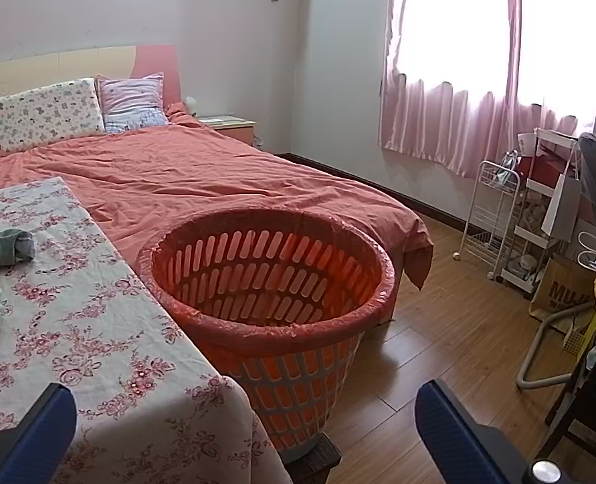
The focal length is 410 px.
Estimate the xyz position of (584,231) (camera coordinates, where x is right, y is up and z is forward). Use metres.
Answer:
(1.286, 0.075, 1.513)

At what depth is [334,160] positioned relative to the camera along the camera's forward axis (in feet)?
10.85

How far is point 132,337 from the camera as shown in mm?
288

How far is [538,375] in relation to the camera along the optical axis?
133.9cm

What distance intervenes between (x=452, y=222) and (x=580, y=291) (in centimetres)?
116.8

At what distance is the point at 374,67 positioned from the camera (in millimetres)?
2801

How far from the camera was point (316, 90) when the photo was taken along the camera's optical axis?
3251 mm

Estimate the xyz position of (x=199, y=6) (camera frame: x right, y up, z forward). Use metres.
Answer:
(-0.672, 1.766, 2.630)

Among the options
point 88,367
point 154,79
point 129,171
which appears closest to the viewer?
point 88,367

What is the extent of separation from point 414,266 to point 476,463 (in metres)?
1.44

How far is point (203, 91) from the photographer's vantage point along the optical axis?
2.92 metres

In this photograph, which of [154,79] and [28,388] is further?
[154,79]

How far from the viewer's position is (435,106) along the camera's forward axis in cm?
248.3

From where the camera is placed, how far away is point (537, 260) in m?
1.91

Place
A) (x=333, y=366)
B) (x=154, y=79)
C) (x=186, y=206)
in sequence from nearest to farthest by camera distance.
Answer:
1. (x=333, y=366)
2. (x=186, y=206)
3. (x=154, y=79)

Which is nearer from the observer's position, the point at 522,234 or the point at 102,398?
the point at 102,398

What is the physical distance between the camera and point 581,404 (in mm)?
706

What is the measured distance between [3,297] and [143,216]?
0.87m

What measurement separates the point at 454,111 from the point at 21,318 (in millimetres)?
2580

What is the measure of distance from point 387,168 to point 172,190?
193.0cm

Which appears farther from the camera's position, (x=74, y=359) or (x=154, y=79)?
(x=154, y=79)

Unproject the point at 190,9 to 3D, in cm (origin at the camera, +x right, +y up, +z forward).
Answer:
(-72.3, 172.6, 259.5)

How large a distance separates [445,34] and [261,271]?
7.877 feet
